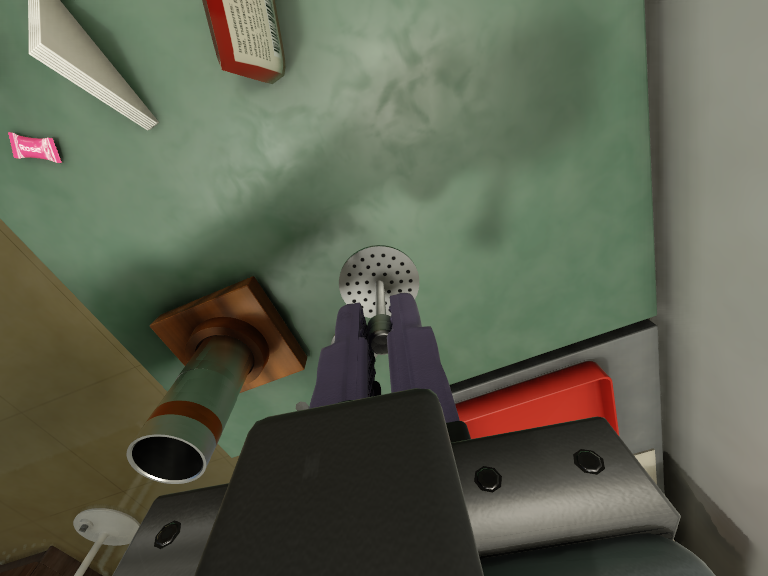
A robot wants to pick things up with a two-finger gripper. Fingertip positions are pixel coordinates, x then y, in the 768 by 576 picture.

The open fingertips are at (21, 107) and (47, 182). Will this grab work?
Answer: Yes

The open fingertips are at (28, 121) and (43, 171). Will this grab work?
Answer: Yes

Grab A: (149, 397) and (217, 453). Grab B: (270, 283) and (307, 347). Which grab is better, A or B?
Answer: A

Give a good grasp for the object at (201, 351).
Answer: [[128, 416], [241, 427]]

